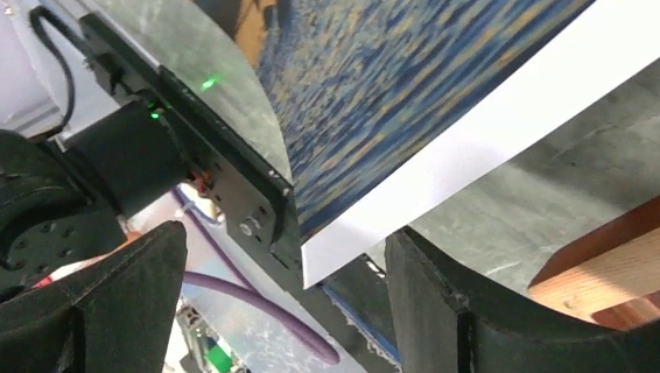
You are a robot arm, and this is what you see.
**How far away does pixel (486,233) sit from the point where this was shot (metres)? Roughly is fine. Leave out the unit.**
0.19

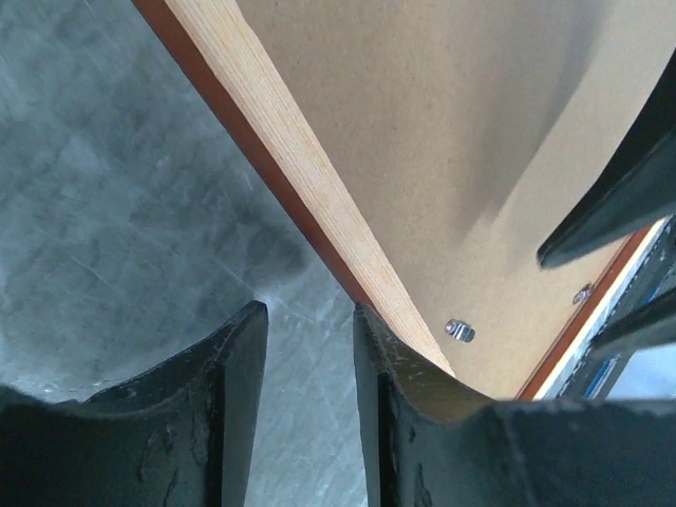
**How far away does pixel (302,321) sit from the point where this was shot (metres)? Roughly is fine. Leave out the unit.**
0.17

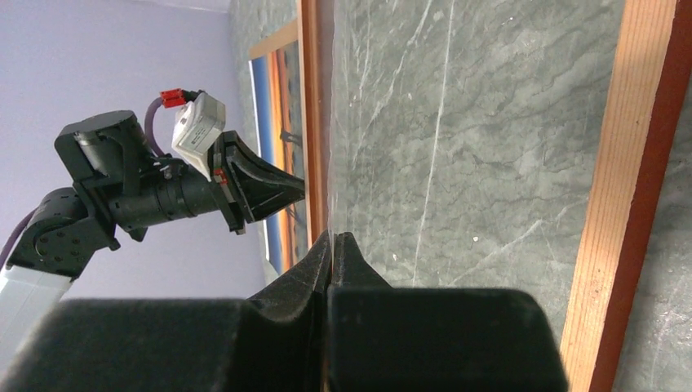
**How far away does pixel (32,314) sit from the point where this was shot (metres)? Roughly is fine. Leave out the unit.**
0.35

